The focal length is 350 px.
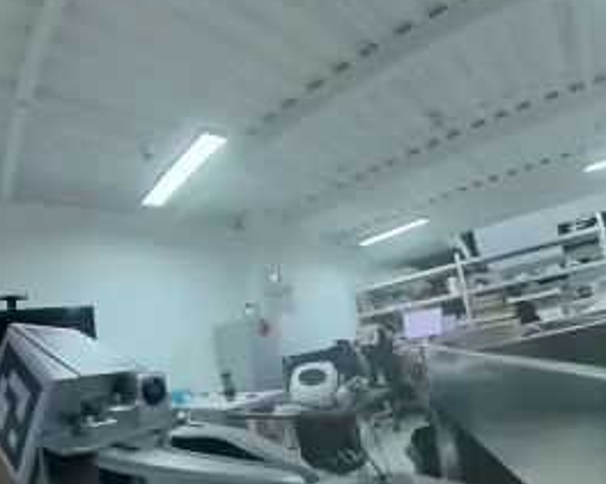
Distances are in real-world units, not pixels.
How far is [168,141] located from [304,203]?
1.825 m

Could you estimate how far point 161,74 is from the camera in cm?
206.5

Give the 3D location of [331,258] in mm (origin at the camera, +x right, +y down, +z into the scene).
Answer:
(369, 207, 4572)

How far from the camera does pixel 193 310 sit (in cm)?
358.9

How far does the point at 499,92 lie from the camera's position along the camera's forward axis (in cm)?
235.7

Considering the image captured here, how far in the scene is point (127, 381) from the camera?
197 mm

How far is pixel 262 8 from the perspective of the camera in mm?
1715

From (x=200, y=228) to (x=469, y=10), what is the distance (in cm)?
329.8

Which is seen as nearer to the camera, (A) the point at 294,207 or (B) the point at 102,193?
(B) the point at 102,193

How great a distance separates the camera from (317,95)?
2379 mm

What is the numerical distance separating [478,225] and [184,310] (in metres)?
3.309

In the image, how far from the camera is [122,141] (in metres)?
2.599

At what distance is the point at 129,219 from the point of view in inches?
140.48

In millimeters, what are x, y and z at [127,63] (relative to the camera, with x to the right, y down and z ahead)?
(-1034, -1030, 1919)

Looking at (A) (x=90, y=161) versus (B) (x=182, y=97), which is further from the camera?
(A) (x=90, y=161)

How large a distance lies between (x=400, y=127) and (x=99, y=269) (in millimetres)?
3002

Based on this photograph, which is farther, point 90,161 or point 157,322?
point 157,322

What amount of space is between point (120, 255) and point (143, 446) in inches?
143.77

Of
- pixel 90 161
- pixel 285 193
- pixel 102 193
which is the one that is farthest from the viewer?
pixel 285 193

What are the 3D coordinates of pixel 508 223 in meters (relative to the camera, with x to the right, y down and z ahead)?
(2.235, -0.262, 3.390)

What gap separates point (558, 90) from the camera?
2.250m

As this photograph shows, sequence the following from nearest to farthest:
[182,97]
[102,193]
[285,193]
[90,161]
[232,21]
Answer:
[232,21], [182,97], [90,161], [102,193], [285,193]

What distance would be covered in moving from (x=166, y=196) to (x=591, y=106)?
3.589 m
